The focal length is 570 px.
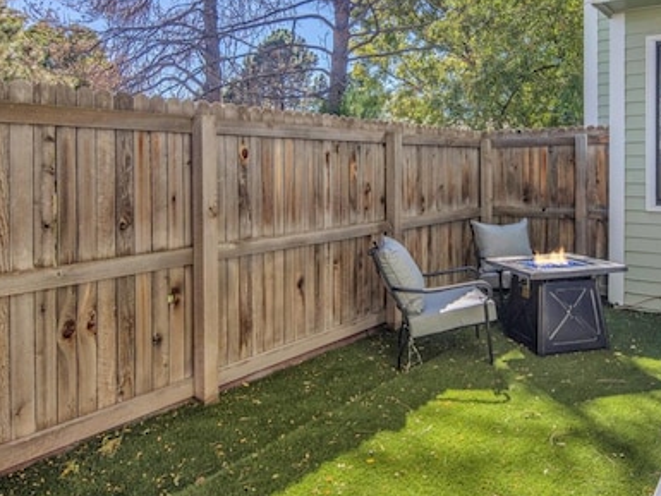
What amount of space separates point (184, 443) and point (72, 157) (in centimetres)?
156

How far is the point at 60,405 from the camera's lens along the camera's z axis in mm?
3105

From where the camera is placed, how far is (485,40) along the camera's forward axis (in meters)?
10.4

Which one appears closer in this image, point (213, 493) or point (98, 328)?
point (213, 493)

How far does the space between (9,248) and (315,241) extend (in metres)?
2.02

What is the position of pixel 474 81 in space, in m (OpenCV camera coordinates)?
(2.81, -3.24, 10.70)

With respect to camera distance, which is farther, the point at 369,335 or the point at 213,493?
the point at 369,335

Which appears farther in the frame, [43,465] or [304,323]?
[304,323]

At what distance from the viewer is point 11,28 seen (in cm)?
1081

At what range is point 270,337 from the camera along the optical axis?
412cm

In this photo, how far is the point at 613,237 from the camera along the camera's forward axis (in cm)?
550

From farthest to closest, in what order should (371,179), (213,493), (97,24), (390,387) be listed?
(97,24) → (371,179) → (390,387) → (213,493)

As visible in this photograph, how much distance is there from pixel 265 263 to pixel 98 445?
1419 mm

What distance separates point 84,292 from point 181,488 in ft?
3.57

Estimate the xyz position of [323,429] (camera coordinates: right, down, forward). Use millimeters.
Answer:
(-20, 979, 3236)

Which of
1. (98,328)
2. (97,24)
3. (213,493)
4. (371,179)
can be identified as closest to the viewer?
(213,493)

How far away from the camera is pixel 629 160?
5315mm

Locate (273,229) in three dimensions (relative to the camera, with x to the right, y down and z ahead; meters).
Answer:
(-0.37, -0.14, 4.06)

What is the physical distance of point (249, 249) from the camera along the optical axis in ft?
12.7

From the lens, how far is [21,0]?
10.6m

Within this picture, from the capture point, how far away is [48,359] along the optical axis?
120 inches

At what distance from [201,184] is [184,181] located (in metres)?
0.10

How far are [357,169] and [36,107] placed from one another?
95.2 inches
